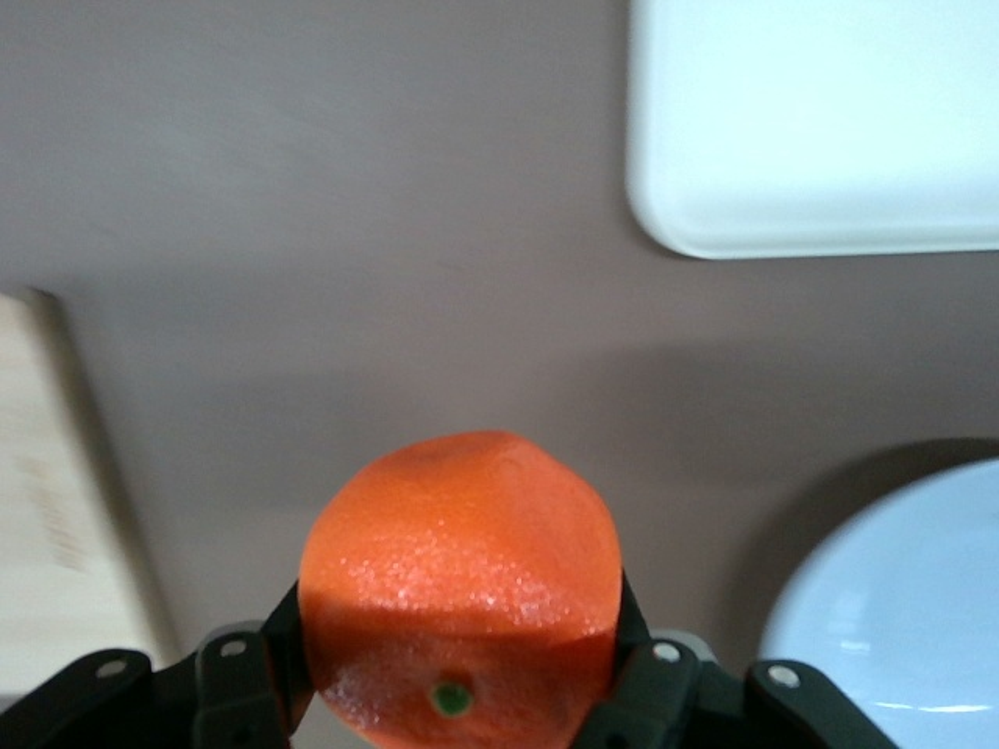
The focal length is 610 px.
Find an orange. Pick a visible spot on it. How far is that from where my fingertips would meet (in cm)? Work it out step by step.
Where the fingertips would meet: at (466, 609), depth ≈ 16.4 cm
Orange: at (459, 581), depth ≈ 11.2 cm
Forward = object depth − fingertip depth = 11.2 − 16.4 = -5.2 cm
Right of the fingertips ≈ 0.2 cm
Down from the fingertips ≈ -2.5 cm
Distance = √(forward² + right² + down²) = √((-5.2)² + 0.2² + (-2.5)²) = 5.8 cm
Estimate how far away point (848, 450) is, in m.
0.29
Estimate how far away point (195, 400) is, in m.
0.31
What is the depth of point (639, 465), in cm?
30.5
